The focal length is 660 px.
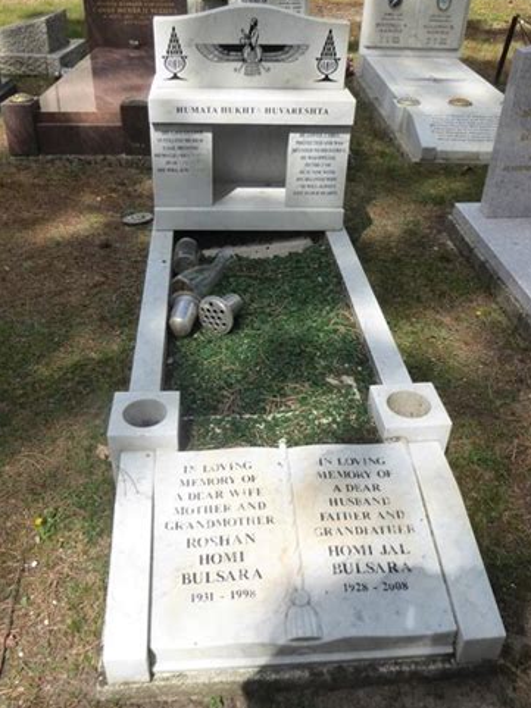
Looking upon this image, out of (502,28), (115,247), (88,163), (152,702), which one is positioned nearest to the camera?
(152,702)

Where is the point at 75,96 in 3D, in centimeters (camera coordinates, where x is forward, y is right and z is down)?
(739, -212, -289)

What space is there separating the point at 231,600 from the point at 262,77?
353 centimetres

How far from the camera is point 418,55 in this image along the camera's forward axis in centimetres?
937

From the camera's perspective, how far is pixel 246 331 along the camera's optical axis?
402cm

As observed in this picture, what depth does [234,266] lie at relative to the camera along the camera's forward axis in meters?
4.72

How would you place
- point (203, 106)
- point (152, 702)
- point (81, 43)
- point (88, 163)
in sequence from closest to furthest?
point (152, 702)
point (203, 106)
point (88, 163)
point (81, 43)

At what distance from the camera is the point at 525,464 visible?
3341 millimetres

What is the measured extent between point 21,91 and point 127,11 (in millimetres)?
1797

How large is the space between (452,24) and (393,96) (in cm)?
226

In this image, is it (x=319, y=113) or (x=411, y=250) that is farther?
(x=411, y=250)

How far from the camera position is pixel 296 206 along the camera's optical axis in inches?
193

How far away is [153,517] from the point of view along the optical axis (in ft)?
8.66

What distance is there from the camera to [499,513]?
3070mm

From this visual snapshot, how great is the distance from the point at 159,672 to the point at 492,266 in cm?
359

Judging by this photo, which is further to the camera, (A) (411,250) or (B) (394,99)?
(B) (394,99)

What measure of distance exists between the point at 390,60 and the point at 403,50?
439 mm

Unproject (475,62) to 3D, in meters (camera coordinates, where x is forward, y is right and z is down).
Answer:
(10.46, 3.28, -4.56)

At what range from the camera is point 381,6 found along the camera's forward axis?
9113 millimetres

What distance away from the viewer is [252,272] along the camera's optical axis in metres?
4.69

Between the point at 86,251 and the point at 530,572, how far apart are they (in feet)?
12.9

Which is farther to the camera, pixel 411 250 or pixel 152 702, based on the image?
pixel 411 250

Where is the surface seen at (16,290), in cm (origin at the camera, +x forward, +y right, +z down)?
(474, -179, -46)
